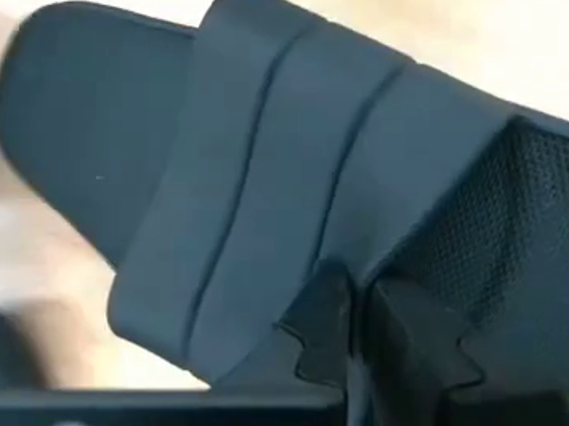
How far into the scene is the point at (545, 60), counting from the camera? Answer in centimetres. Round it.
approximately 13 centimetres
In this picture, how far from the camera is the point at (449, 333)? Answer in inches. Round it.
approximately 3 inches
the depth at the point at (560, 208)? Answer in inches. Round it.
approximately 5 inches
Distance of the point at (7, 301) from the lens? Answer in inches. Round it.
approximately 9 inches
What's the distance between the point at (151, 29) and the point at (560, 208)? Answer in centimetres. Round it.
approximately 15 centimetres
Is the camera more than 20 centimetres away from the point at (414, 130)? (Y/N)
N
